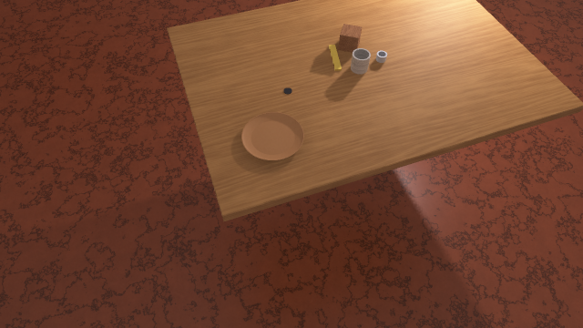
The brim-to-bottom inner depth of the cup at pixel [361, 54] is 52 mm.
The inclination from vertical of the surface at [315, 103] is 90 degrees.
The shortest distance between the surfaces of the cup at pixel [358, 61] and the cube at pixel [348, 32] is 42 mm.
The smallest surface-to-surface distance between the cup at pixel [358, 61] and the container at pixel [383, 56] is 40 mm.
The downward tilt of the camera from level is 55 degrees.
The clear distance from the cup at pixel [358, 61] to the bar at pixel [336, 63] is 29 mm.
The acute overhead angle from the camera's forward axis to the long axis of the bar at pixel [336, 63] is 7 degrees.
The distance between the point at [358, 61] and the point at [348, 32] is 125 mm.
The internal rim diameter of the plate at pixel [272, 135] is 163 mm.
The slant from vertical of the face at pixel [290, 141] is 88 degrees.
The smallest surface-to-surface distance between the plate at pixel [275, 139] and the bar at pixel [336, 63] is 238 mm.
